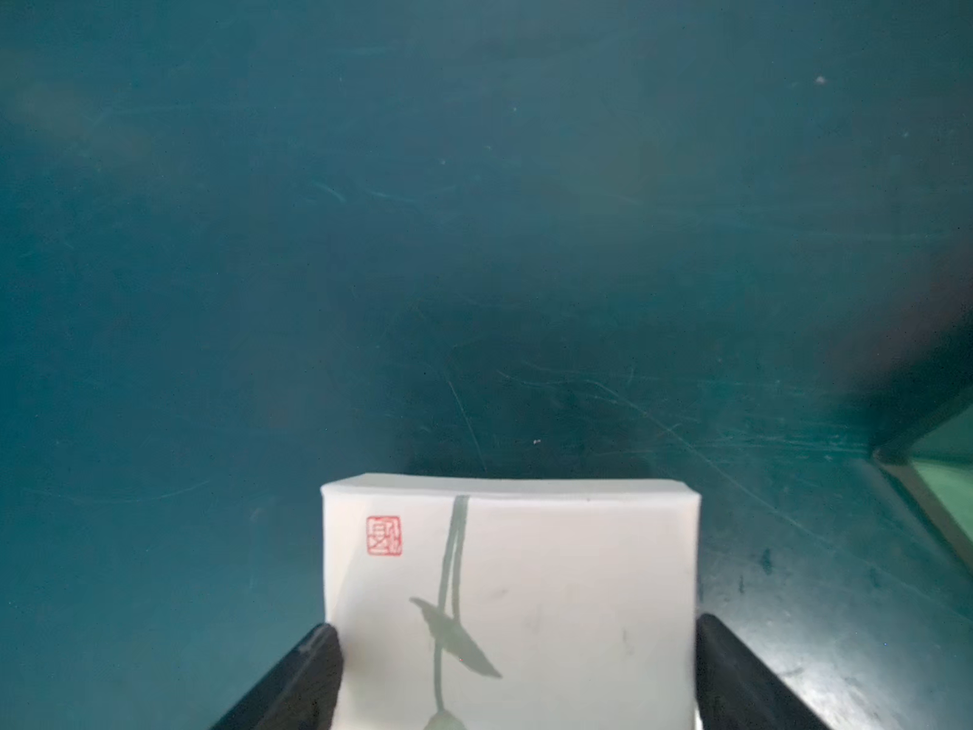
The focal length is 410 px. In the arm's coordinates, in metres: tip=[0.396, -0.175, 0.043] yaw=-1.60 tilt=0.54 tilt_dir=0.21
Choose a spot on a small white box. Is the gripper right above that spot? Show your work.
Small white box: at (569, 569)
Going straight down, the gripper lands at: (516, 616)
Offset right in the image ≈ 0.013 m
Offset up in the image ≈ 0.014 m
Image right, in the arm's axes = (cos(yaw), sin(yaw)) = (cos(-1.60), sin(-1.60)) = (-0.029, -1.000)
Image up, in the arm's axes = (-sin(yaw), cos(yaw)) = (1.000, -0.029)
Move = offset right × image right + offset up × image up = 0.013 × (-0.029, -1.000) + 0.014 × (1.000, -0.029) = (0.014, -0.013) m
Target = tip + move = (0.396, -0.175) + (0.014, -0.013) = (0.410, -0.188) m
Length of the move = √(0.014² + (-0.013)²) = 0.019 m
Lined up (within 0.02 m)? 0.019 < 0.02, so yes
